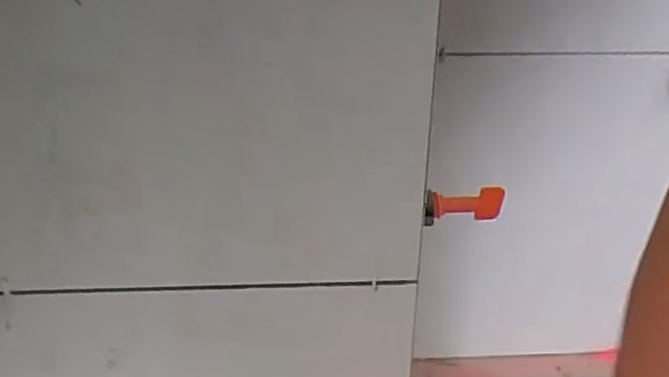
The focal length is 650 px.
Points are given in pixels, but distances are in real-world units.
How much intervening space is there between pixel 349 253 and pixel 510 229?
0.409 meters

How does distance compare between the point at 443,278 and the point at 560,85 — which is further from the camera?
the point at 443,278

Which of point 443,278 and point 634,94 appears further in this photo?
point 443,278

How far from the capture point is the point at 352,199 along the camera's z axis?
424 millimetres

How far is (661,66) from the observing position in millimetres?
697

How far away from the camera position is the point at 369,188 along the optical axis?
0.416 meters

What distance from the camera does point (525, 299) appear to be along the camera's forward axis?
0.848 m

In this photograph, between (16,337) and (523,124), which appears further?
(523,124)

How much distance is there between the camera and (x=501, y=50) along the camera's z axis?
2.190 feet

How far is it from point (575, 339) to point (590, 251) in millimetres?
127

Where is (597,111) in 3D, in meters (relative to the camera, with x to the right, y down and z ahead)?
(0.291, -0.086, 0.723)

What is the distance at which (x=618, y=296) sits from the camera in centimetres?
83.4

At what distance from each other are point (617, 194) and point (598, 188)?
0.087 ft

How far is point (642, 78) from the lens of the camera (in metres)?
0.702

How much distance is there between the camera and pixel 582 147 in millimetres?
750

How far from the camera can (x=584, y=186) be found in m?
0.782

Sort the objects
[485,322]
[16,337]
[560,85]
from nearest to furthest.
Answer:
[16,337] → [560,85] → [485,322]

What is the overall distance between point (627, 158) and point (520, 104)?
0.529ft

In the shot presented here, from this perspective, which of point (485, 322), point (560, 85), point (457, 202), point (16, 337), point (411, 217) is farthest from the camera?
point (485, 322)

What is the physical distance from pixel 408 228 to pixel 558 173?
0.398 metres

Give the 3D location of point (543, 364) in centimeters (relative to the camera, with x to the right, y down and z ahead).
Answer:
(27.1, 22.8, 84.5)

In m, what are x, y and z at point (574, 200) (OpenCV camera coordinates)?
(0.291, 0.015, 0.792)

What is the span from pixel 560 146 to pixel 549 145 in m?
0.013
